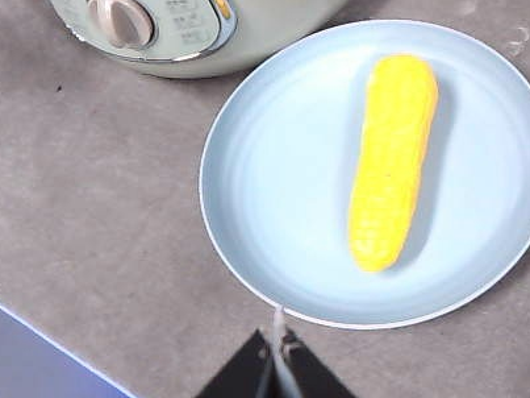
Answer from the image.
Which of these is tinier in real life, the corn or the plate seen at [278, 177]? -> corn
Identify the direction, left or right, in which the corn must move to be horizontally centred in the picture. -> left
I need the plate seen at [278, 177] at the corn. Do I move it left or right in the picture? -> right
